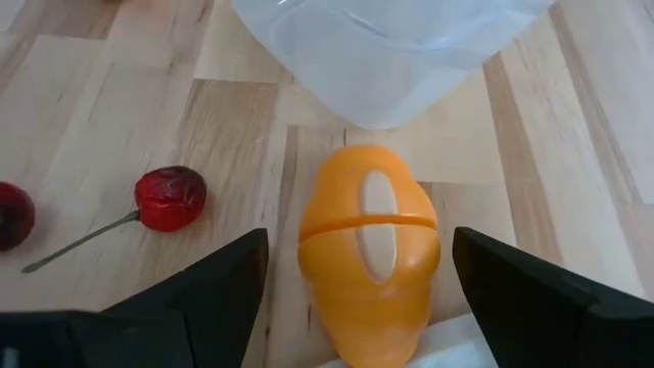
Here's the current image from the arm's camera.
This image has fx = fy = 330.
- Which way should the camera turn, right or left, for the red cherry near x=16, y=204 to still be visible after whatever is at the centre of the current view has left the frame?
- left
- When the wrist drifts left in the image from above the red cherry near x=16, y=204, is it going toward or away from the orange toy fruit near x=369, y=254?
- away from
